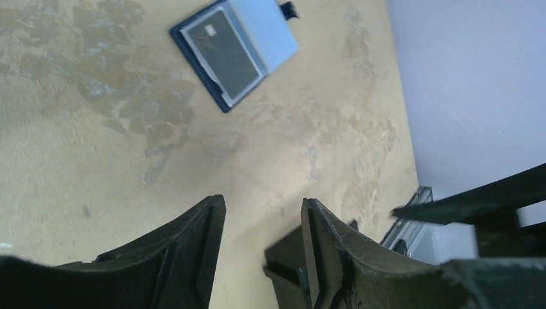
Query: Looking at this photo, what's the depth of the surface at column 310, row 214? Answer in cm. Answer in JSON.
Result: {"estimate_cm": 11.8}
Query: Not the pixel distance, the real one: how far is the surface at column 310, row 214 from the surface at column 489, row 196? Answer in cm. Answer in JSON.
Result: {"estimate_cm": 18.3}
Query: How far is the surface at column 187, row 250 from where the picture was taken? Answer in cm. Answer in JSON.
Result: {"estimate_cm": 8.7}
Query: Length of the straight line joining the surface at column 525, row 61 and the surface at column 409, row 237? Answer in cm. Answer in JSON.
Result: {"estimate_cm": 43.8}
Query: What is the direct line distance between the surface at column 187, row 250 and the surface at column 521, row 71? Answer in cm. Answer in JSON.
Result: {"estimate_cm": 67.4}
Query: Are the camera and the surface at column 525, row 61 separated by more than 80 cm? Answer in JSON.
Result: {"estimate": false}
Query: If I'm looking through this camera, how far away is the surface at column 521, row 71? Answer in cm. Answer in JSON.
Result: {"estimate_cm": 51.4}
